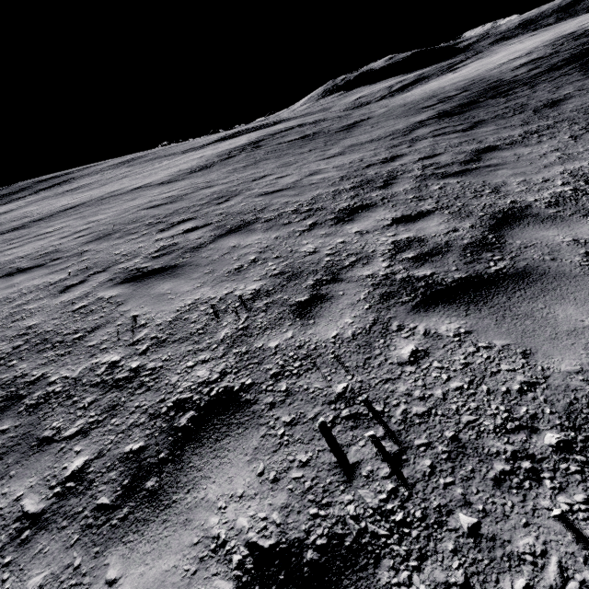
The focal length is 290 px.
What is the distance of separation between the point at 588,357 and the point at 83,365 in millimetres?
3921

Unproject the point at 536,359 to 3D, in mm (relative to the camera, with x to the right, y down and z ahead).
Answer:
(1509, 405, 1840)

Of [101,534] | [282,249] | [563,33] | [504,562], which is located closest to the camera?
[504,562]

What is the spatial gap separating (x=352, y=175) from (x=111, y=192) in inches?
611

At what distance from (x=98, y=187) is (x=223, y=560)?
97.2 feet

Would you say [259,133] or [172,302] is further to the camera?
[259,133]

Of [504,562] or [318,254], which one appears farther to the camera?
[318,254]

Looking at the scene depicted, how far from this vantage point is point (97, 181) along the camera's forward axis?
32.3m

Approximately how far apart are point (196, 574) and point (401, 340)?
69.7 inches

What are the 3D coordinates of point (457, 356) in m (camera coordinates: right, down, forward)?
(1.10, 0.42, 1.98)

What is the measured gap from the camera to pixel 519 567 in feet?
3.66

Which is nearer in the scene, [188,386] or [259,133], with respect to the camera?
[188,386]

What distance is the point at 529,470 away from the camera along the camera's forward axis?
136 centimetres

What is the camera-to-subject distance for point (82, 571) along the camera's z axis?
4.60 feet

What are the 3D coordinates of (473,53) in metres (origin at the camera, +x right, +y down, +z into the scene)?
(20.57, -27.66, 33.84)

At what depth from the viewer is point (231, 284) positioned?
3.56 m

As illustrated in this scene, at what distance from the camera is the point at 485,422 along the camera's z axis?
1.58 metres

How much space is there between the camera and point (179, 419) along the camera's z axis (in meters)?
2.03

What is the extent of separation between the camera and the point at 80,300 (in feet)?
13.5

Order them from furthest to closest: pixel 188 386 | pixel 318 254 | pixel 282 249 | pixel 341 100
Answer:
pixel 341 100 > pixel 282 249 > pixel 318 254 > pixel 188 386

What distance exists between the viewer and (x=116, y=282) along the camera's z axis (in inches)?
174

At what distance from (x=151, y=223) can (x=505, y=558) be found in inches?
323

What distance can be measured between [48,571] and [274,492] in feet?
3.77
